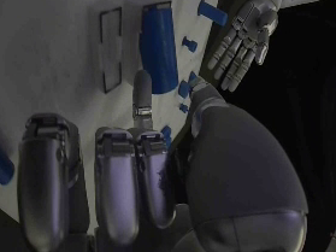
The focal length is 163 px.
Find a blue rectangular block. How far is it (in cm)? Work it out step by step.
Pixel: (160, 45)
Edges: (139, 50), (174, 47)
Span in the image = √((174 − 139)² + (50 − 47)²) = 35 px
Real span ≈ 2.9 cm
Depth = focal length × real span / span in the image = 163 × 2.9 / 35 = 13.5 cm
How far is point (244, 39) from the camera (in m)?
0.34
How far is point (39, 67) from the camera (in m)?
0.07
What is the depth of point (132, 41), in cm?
12.1
